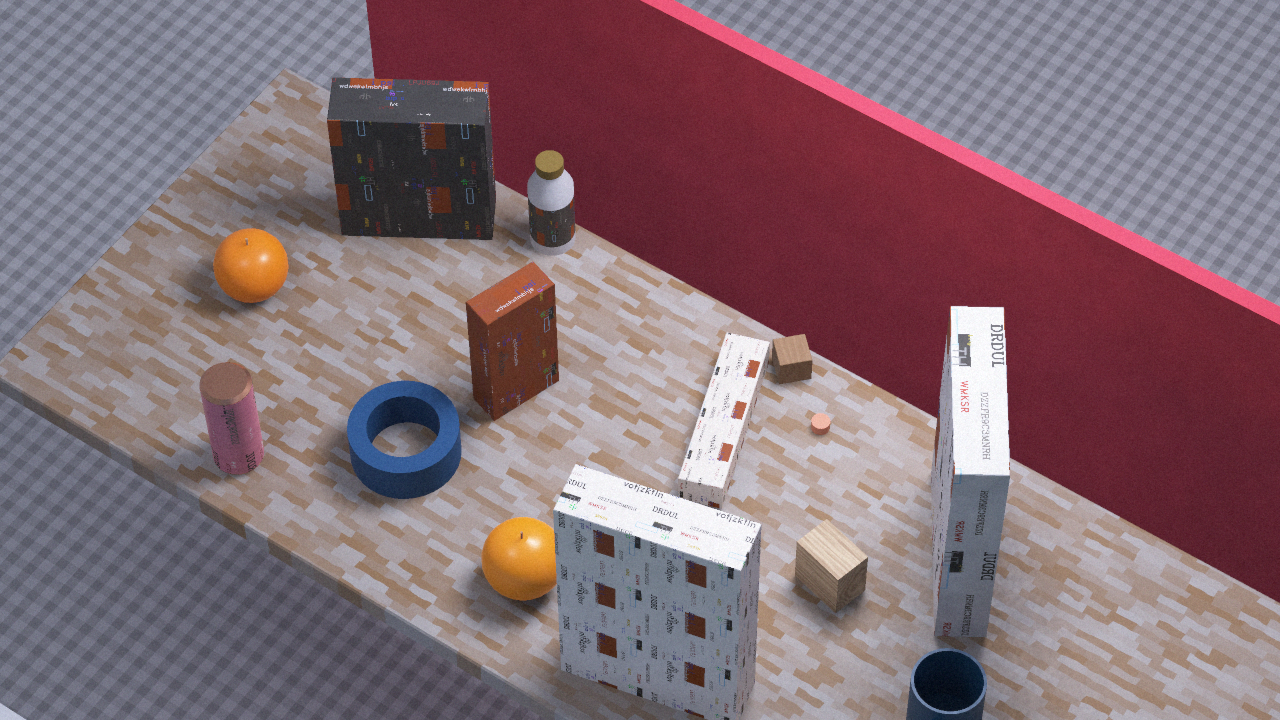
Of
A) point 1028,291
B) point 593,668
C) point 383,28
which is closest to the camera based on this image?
point 593,668

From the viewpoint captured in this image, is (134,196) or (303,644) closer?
(303,644)

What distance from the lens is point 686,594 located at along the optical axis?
314.2cm

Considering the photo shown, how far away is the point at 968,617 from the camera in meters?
3.339

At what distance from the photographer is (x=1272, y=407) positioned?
11.313 ft

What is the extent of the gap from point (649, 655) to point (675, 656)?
0.100ft

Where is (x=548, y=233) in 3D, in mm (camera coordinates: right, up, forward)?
(-98, 136, 3622)

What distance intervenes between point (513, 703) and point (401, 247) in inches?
28.21

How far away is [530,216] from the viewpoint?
3621mm

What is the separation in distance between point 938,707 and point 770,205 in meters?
0.676

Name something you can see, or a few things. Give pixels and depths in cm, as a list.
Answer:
- bottle (551, 205): 358.2 cm
- cap (820, 424): 350.7 cm

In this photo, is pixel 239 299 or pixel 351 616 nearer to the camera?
pixel 239 299

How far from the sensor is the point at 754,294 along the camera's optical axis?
3881 millimetres

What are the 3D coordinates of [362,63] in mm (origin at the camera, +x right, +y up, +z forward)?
(-389, 415, 4720)

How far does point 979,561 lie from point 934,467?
7.66 inches

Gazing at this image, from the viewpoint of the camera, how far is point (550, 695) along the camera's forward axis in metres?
3.334

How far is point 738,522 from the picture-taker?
10.183ft

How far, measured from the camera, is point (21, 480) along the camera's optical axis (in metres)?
4.314
